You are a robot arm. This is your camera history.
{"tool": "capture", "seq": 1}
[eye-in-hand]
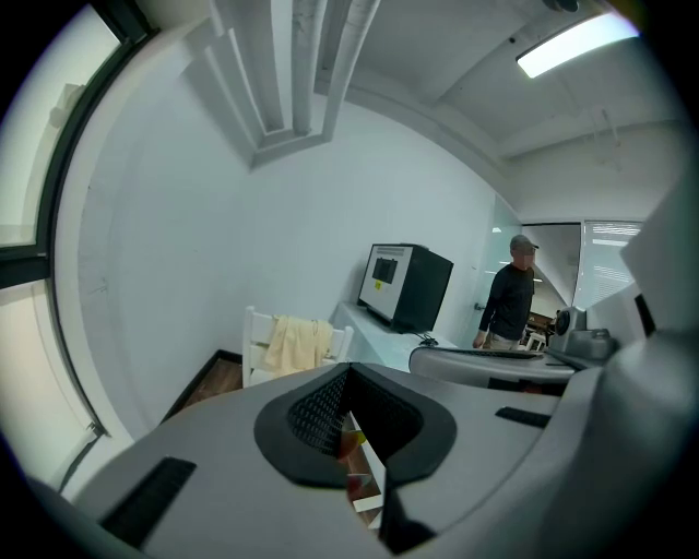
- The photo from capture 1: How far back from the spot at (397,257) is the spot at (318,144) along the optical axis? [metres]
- 0.186 m
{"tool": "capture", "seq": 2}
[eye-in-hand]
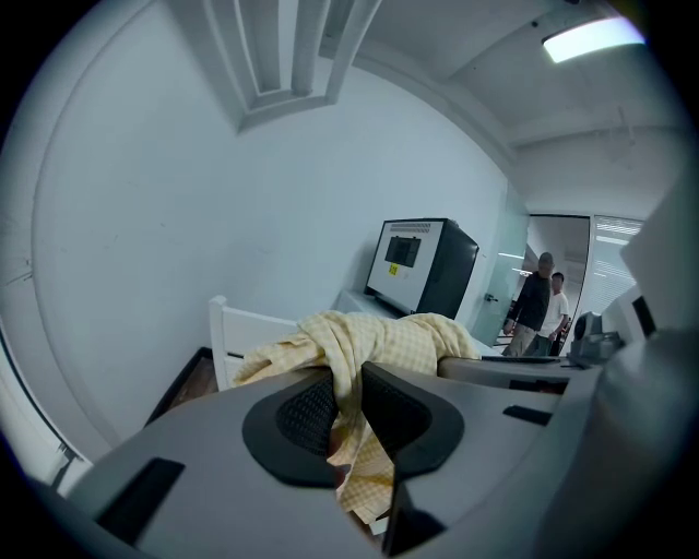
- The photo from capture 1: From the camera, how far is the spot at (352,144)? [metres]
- 1.133 m
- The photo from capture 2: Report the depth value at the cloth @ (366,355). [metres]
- 0.099 m
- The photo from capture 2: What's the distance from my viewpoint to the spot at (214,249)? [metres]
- 0.818 m
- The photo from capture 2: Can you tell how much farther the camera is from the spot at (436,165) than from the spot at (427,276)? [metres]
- 0.456 m
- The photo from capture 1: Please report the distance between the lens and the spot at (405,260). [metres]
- 0.823 m
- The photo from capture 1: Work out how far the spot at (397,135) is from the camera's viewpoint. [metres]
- 1.201 m
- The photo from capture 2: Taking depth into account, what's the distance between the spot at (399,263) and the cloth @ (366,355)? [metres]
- 0.728 m
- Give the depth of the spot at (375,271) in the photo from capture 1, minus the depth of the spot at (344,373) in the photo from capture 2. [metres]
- 0.966 m
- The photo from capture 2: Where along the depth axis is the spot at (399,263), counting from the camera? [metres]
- 0.777 m
